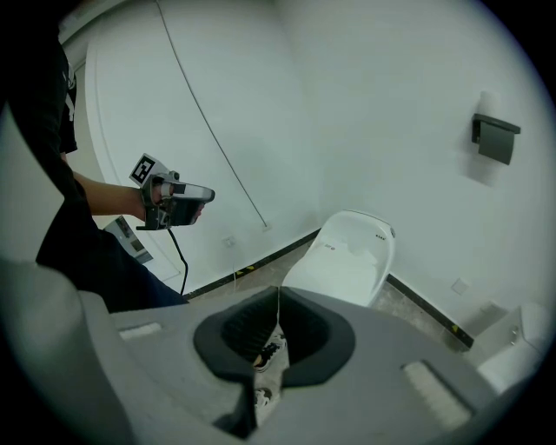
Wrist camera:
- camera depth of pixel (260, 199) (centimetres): 104.1
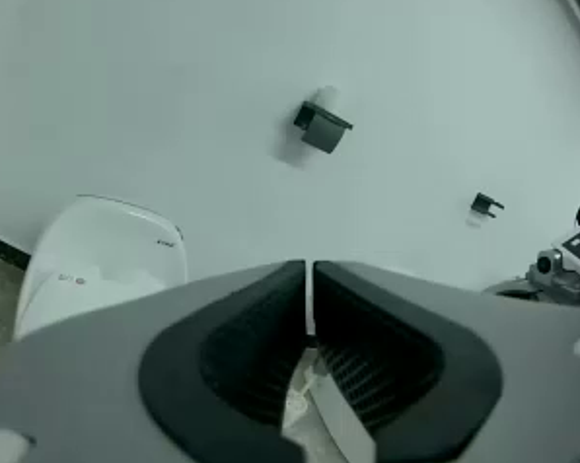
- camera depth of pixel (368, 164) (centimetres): 120.8
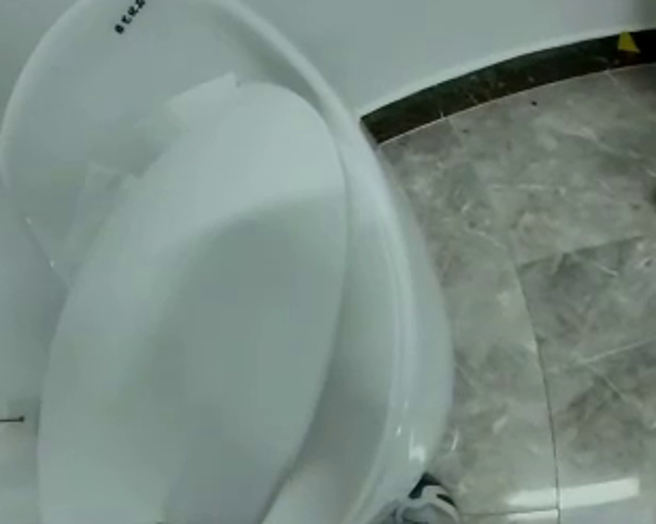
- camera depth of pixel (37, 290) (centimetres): 69.4
